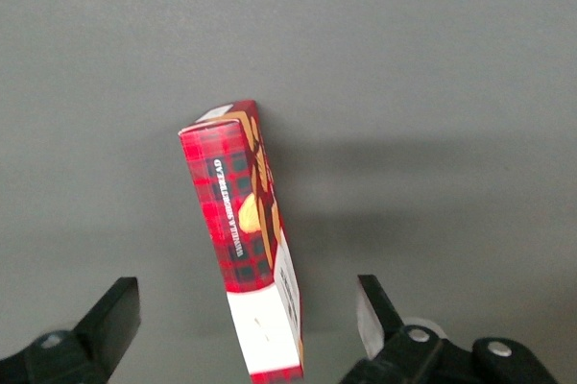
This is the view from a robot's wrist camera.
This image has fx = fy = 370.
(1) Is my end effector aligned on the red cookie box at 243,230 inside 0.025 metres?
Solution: yes
